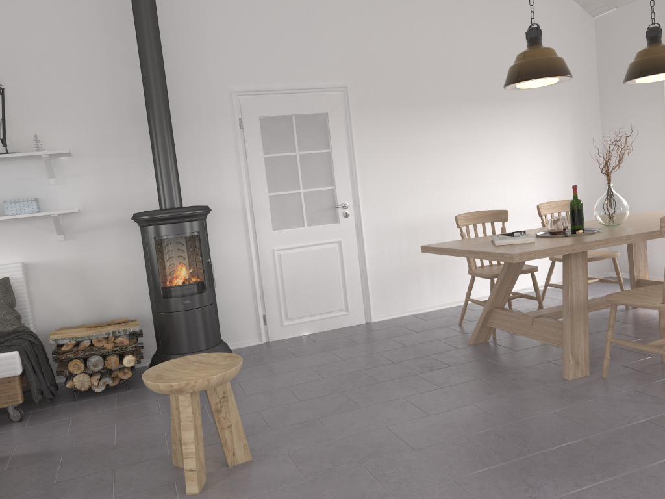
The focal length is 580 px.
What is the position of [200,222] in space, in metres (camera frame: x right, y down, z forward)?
(-0.93, -0.19, 4.05)

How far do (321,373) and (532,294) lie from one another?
2.69 metres

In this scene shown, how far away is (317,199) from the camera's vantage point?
492 cm

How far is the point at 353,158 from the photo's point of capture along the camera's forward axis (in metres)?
4.99

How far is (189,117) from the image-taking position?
450cm

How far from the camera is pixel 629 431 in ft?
8.22

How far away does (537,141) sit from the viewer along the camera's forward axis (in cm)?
564

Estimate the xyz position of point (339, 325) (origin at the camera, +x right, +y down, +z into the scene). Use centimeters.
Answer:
(7, 66, 503)

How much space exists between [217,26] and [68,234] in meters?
1.96

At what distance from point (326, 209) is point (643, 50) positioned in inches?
102

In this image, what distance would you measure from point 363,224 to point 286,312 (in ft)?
3.32

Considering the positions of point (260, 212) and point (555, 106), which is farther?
point (555, 106)

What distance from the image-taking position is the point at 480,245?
3.55 metres

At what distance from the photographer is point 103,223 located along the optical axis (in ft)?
14.2

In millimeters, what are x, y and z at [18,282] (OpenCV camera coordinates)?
(-2198, 234, 4032)

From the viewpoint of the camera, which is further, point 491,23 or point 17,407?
point 491,23

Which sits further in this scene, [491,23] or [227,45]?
[491,23]

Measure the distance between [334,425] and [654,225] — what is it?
2367mm

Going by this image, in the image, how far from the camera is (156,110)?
398cm

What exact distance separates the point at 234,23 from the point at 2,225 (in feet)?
7.56

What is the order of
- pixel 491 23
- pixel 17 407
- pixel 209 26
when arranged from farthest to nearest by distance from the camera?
pixel 491 23
pixel 209 26
pixel 17 407

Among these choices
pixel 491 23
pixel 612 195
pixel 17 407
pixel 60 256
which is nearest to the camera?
pixel 17 407

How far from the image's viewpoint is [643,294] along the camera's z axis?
3.07 m
